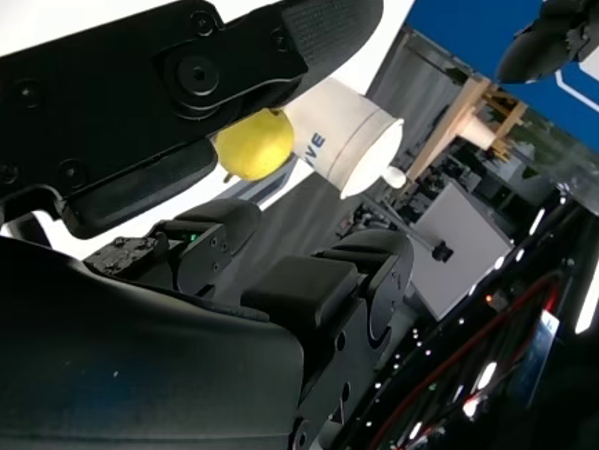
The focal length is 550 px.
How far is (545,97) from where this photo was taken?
3.864ft

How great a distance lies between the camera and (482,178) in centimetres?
530.3

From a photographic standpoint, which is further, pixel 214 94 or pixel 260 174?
pixel 260 174

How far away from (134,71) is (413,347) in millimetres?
5613

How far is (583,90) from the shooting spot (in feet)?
3.691

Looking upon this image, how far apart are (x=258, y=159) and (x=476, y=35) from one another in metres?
0.895

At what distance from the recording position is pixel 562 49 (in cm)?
28.6

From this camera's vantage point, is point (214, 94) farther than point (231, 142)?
No

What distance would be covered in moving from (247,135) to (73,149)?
362 mm

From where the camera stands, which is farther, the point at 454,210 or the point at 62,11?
the point at 454,210

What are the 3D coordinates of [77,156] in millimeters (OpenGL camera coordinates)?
(-30, 9, -73)

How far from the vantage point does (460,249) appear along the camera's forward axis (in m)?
1.748

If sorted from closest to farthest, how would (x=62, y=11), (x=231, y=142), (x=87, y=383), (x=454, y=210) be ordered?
(x=87, y=383) < (x=62, y=11) < (x=231, y=142) < (x=454, y=210)

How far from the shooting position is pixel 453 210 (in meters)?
1.744

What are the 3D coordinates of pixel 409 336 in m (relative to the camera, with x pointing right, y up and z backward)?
(1.081, -1.089, -5.437)

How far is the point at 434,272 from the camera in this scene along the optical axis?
6.004 ft

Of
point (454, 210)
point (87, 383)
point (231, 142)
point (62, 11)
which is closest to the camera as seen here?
point (87, 383)

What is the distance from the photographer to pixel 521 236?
5.256 meters

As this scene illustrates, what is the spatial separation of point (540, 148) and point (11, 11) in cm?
171.4

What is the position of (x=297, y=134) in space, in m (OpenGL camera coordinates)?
(-0.002, 0.083, -0.496)

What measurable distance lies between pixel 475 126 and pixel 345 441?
465.7cm

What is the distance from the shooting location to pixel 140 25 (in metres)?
0.078

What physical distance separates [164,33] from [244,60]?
0.013m
